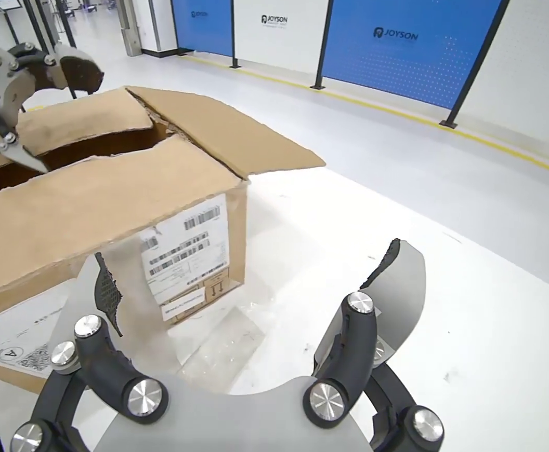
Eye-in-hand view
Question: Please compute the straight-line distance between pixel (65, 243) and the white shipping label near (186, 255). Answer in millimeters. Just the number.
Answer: 87

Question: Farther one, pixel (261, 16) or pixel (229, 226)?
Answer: pixel (261, 16)

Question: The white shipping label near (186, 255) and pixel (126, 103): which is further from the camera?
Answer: pixel (126, 103)

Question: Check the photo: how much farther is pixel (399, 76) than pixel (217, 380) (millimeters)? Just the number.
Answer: 2188

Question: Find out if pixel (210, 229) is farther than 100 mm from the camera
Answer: Yes.

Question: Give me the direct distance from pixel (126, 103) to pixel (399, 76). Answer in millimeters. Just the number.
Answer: 2803

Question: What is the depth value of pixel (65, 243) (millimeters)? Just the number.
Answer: 149

